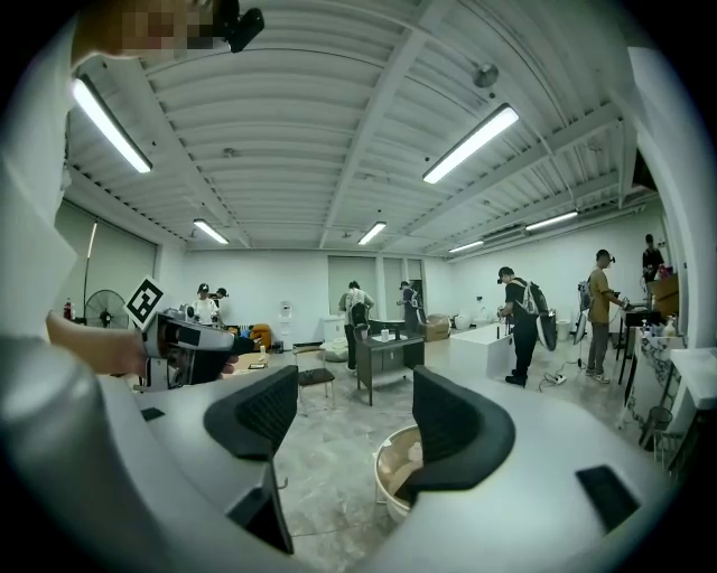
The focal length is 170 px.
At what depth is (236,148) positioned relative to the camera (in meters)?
1.326

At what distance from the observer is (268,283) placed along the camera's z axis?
172.08 inches

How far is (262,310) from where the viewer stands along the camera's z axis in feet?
13.860

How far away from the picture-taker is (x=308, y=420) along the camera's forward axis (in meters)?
1.491

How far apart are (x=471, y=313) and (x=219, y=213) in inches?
293.30

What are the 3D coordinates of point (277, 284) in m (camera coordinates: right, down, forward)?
(-2.179, -0.001, 4.447)

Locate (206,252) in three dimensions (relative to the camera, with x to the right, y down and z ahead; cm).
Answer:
(-422.3, -92.3, 383.9)

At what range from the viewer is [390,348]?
2.023m

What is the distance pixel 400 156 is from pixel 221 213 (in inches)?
116.61

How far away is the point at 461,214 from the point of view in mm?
3191

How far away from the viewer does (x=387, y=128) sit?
1.335m

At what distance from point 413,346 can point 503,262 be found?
442.1cm

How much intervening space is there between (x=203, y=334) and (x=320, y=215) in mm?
3455

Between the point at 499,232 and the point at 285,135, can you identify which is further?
the point at 499,232

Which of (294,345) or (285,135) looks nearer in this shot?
(285,135)

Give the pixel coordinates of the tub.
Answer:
(391, 471)

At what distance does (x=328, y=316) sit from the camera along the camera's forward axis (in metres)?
4.794

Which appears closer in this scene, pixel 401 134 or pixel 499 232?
pixel 401 134
